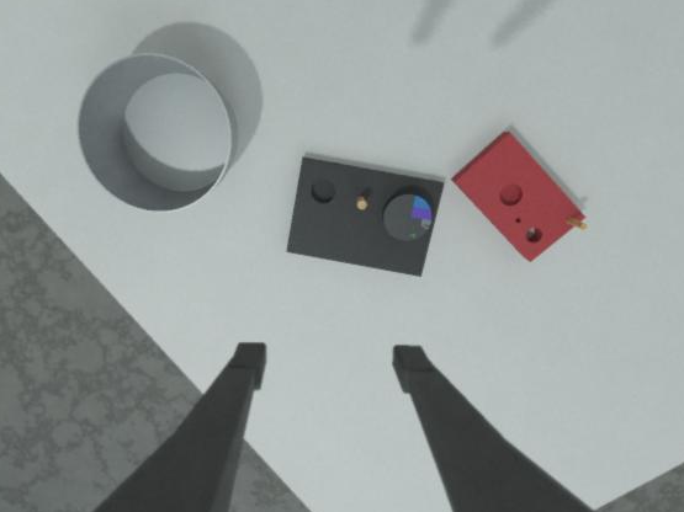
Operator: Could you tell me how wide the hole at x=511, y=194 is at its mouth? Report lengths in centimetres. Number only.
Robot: 1.8
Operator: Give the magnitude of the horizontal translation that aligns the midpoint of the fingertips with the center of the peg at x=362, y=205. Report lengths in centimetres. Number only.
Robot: 2.5
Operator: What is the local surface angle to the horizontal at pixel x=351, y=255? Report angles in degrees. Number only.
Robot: 0
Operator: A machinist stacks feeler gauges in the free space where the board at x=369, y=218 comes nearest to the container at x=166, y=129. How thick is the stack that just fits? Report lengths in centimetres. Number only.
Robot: 5.4
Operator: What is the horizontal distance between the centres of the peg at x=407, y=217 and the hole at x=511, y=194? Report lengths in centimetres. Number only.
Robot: 8.5
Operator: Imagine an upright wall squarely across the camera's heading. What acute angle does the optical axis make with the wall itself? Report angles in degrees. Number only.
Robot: 17
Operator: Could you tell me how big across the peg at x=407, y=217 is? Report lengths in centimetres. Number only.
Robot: 3.9
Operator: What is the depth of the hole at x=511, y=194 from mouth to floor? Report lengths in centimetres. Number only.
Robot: 0.7
